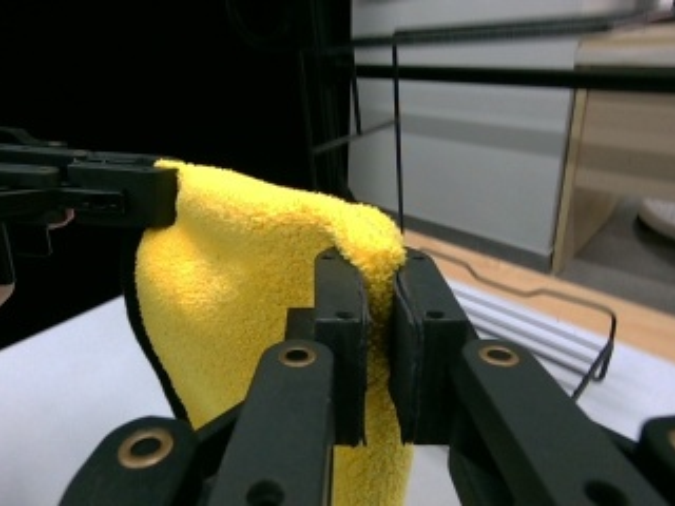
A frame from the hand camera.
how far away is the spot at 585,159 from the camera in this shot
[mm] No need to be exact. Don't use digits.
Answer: one thousand three hundred fifty millimetres
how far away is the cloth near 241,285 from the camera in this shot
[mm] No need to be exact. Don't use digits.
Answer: one hundred forty-eight millimetres
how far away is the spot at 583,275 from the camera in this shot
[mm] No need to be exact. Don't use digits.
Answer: one thousand five hundred thirty millimetres
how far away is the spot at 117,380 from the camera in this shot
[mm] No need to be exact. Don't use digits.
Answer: four hundred nineteen millimetres
